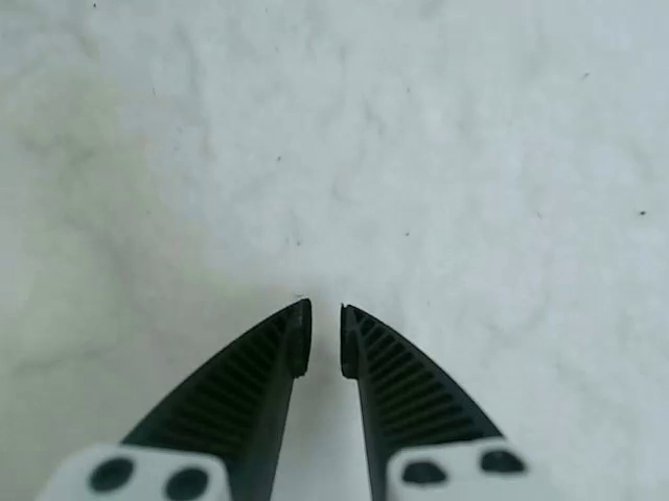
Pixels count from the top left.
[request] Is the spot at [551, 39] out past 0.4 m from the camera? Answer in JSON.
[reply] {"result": false}
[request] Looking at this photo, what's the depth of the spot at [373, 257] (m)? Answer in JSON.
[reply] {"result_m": 0.170}
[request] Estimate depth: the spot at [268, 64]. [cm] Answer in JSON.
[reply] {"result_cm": 17.5}
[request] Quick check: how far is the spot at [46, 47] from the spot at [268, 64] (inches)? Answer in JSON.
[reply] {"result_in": 3.2}
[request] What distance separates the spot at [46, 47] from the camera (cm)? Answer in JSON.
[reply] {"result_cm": 17.2}
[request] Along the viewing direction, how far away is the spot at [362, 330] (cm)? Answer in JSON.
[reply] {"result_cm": 12.3}
